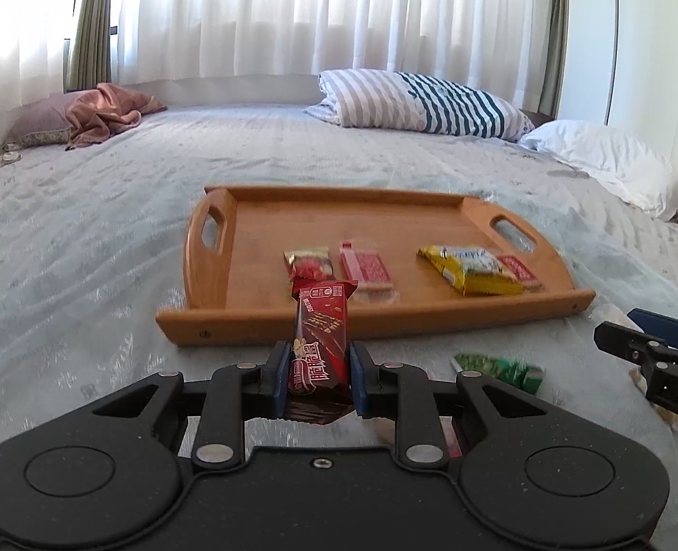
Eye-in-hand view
[request] What's the distance between point (544, 139) and point (561, 354)? Measure in centimetres. Format: JSON
[reply] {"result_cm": 125.6}
[request] Can you tell how far point (492, 127) is from the camera? Measure in centimetres. Format: JSON
[reply] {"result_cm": 124.9}
[request] Would you say point (334, 318) sits under 10 cm away from the camera? Format: JSON
[reply] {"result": false}
[request] Between point (544, 139) and point (391, 27), what's closest to the camera? Format: JSON
[reply] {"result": "point (544, 139)"}
[request] What's the spatial distance between point (492, 127) and point (75, 69)? Measure in centimetres. Format: JSON
[reply] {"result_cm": 175.9}
[request] Camera distance of point (156, 129)? Measure in centimetres. Format: JSON
[reply] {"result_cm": 88.6}
[request] What is the distance between the camera and point (75, 69)? Measure in centimetres. Format: JSON
[reply] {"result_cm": 100.3}
